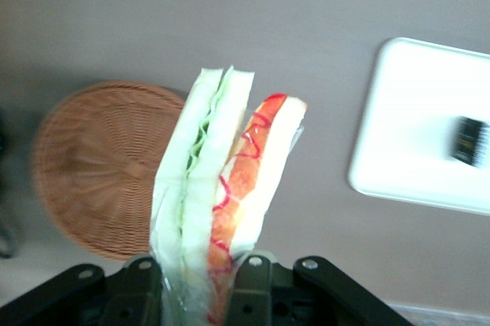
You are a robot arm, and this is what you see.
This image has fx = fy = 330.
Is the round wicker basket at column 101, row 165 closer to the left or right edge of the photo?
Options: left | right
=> left
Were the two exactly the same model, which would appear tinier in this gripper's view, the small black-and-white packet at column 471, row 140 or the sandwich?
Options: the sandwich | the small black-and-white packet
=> the small black-and-white packet
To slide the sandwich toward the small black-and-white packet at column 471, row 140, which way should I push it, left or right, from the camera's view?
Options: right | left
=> right
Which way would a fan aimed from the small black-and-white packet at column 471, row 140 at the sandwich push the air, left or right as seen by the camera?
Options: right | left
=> left
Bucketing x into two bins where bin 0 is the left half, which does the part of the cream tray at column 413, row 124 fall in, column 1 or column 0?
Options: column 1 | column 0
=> column 1
